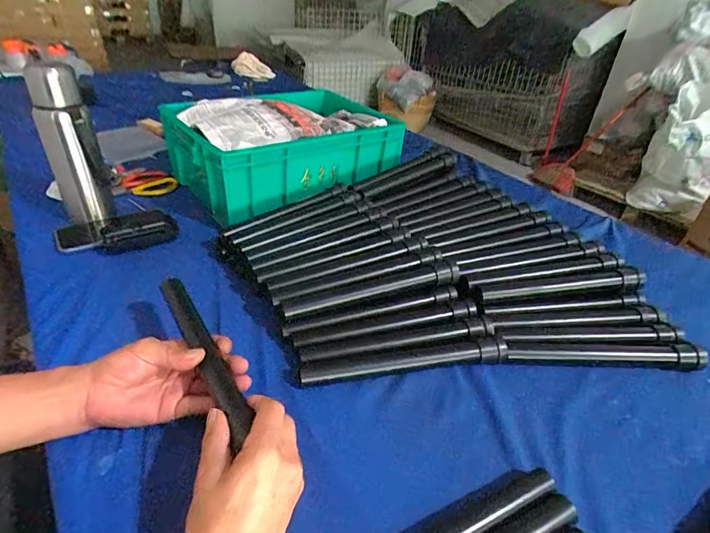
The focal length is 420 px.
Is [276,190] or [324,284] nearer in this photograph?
[324,284]

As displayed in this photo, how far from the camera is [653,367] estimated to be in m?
0.51

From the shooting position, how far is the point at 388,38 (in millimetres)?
2523

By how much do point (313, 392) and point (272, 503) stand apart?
165 mm

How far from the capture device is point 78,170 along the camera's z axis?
637 mm

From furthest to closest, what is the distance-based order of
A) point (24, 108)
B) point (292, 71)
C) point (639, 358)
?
1. point (292, 71)
2. point (24, 108)
3. point (639, 358)

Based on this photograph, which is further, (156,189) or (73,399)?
(156,189)

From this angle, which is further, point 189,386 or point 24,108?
point 24,108

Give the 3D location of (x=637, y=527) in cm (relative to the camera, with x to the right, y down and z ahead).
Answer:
(24.4, 22.6, 35.9)

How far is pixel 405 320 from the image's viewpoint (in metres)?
0.54

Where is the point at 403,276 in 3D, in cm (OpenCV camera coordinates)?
(6.5, 1.4, 56.2)

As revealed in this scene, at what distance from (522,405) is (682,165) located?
2251 mm

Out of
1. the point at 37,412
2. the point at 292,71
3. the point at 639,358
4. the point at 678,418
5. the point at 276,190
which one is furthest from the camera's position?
the point at 292,71

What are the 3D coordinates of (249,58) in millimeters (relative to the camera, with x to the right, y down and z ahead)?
(-372, -734, 1466)

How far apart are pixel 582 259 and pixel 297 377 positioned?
45.3 cm

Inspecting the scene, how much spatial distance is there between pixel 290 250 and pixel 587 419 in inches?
16.75

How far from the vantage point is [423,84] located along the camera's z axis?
264.5 cm

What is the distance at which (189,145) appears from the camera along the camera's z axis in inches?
26.09

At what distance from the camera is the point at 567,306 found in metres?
0.57

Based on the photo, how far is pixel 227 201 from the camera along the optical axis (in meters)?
0.69

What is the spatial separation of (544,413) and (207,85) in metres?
1.38

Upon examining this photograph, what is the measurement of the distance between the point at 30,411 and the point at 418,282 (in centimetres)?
43.3

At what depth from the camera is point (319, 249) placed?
608 mm
